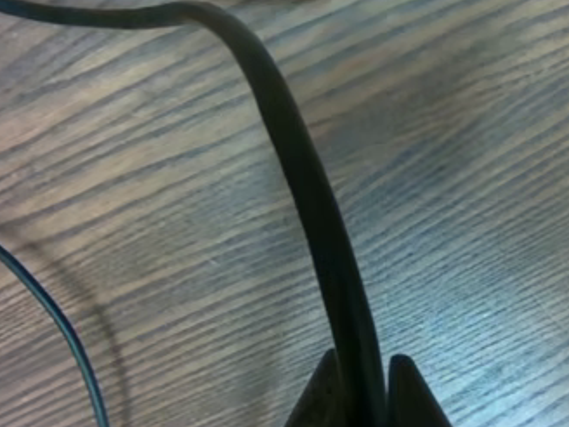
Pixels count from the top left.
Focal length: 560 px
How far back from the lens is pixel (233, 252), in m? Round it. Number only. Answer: 0.20
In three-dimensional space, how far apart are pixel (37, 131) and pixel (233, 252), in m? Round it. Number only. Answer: 0.07
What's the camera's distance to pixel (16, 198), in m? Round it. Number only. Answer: 0.20
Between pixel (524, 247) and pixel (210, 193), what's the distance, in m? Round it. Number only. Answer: 0.11
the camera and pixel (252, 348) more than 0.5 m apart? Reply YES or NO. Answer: NO.
